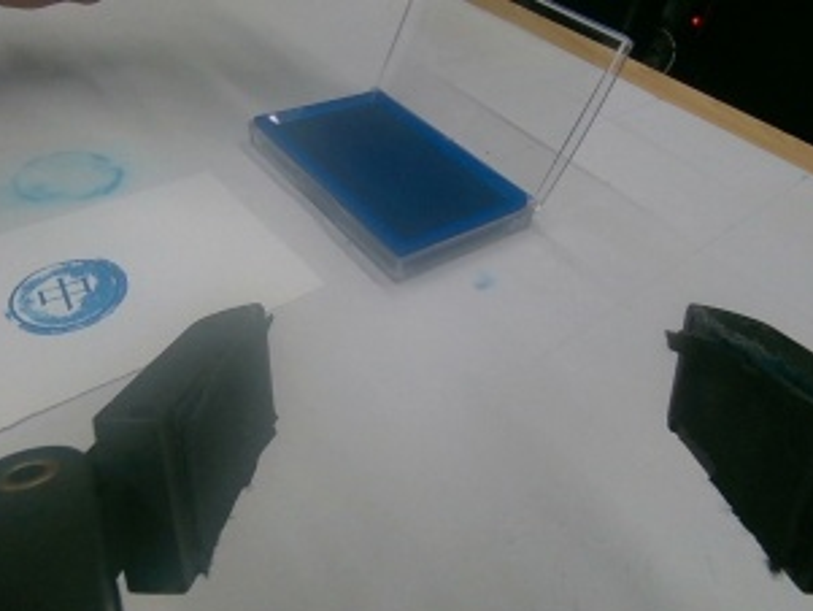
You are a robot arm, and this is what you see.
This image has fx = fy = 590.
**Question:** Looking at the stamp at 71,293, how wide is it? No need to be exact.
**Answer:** roughly 4 cm

